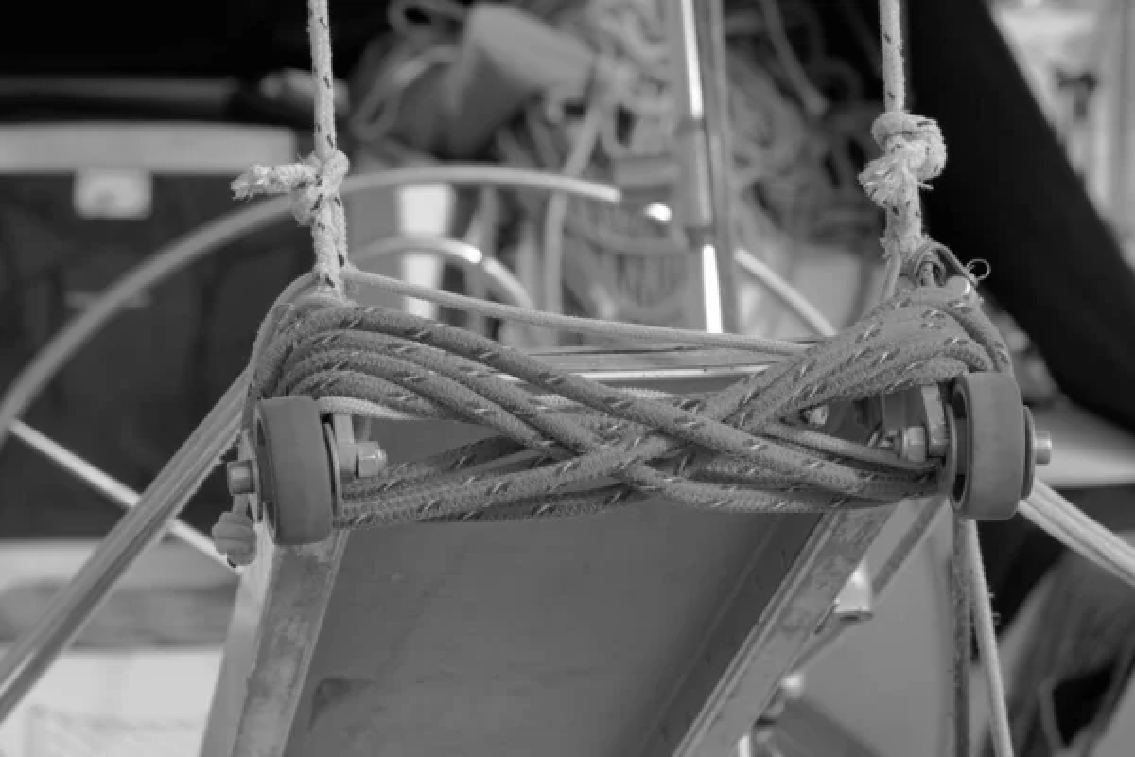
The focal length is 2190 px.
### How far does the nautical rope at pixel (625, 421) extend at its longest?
around 0.41 m

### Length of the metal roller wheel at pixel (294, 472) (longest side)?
around 0.08 m

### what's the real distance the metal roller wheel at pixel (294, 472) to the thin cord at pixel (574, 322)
around 0.21 m

